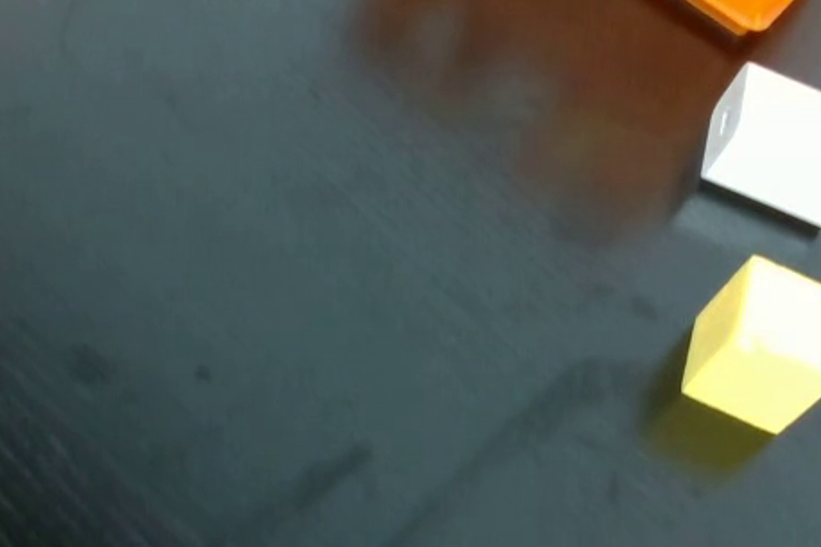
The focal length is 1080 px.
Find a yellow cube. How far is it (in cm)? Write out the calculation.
Location: (768, 341)
Edges: (737, 419), (801, 274)
Size in pixels = sqrt((801 - 737)^2 + (419 - 274)^2) = 158 px
Physical size: about 5.1 cm
Distance from the camera = focal length * physical size / size in pixels = 1080 * 5.1 / 158 = 34.9 cm
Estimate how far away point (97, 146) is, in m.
0.364
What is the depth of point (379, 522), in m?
0.315
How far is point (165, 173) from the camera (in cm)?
36.5
